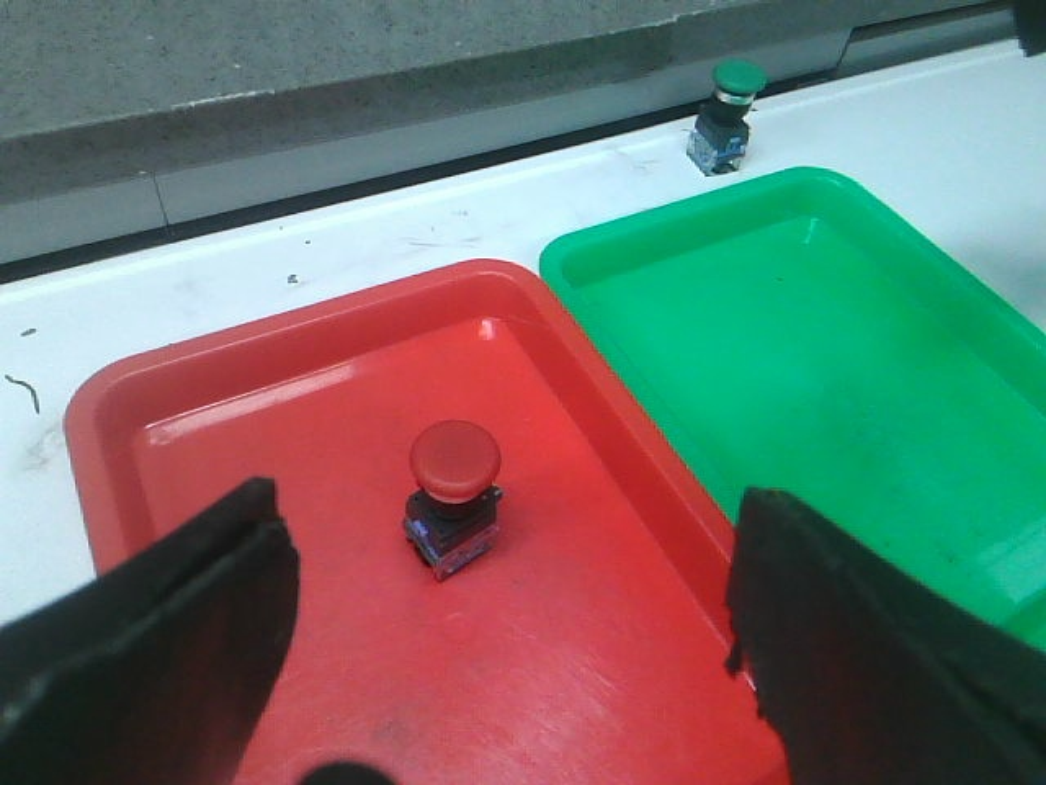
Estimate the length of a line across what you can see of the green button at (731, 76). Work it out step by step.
True size ~ 3.8 cm
Endpoints: (713, 76), (765, 76)
Apparent size = 765 - 713 = 52 px
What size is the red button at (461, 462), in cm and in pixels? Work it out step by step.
True size ~ 3.6 cm
Endpoints: (411, 462), (499, 462)
Apparent size = 499 - 411 = 88 px
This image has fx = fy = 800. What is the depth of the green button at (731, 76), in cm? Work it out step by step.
Distance from the camera = focal length * true size / apparent size = 800 * 3.8 / 52 = 58.5 cm
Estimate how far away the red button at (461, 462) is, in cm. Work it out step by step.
Distance from the camera = focal length * true size / apparent size = 800 * 3.6 / 88 = 32.7 cm
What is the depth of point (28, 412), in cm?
41.9
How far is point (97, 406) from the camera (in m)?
0.389
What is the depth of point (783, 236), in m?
0.577
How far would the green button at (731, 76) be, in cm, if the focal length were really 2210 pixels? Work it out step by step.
Distance from the camera = focal length * true size / apparent size = 2210 * 3.8 / 52 = 161.5 cm
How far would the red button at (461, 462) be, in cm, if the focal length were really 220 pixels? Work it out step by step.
Distance from the camera = focal length * true size / apparent size = 220 * 3.6 / 88 = 9.0 cm
